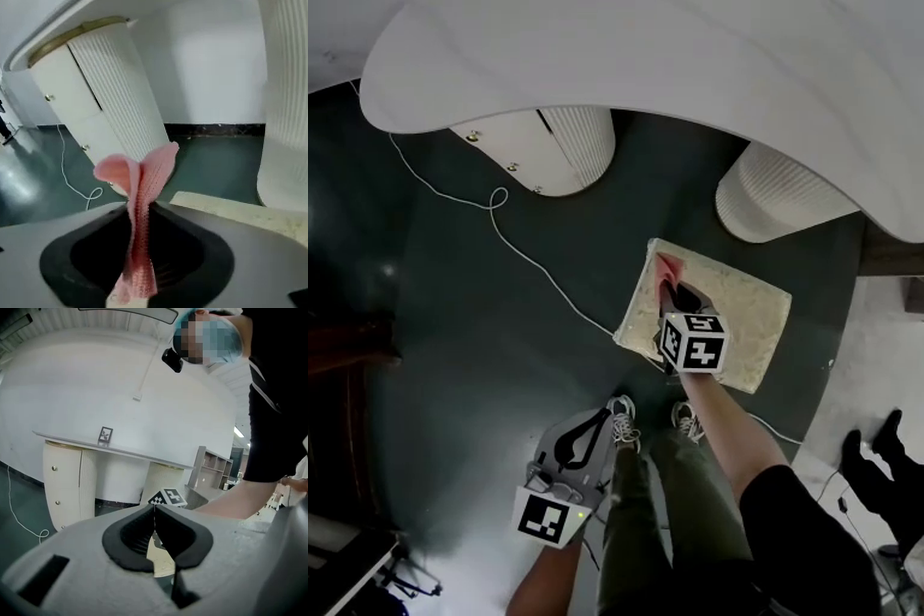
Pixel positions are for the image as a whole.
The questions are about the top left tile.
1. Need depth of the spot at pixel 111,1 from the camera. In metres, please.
0.210m
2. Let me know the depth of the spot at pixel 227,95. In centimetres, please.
68.7cm
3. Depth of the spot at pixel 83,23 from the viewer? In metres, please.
0.272m
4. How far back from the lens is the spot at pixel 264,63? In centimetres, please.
50.5cm
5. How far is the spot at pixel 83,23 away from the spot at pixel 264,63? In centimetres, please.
69.5cm
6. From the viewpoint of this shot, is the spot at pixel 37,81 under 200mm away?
Nope
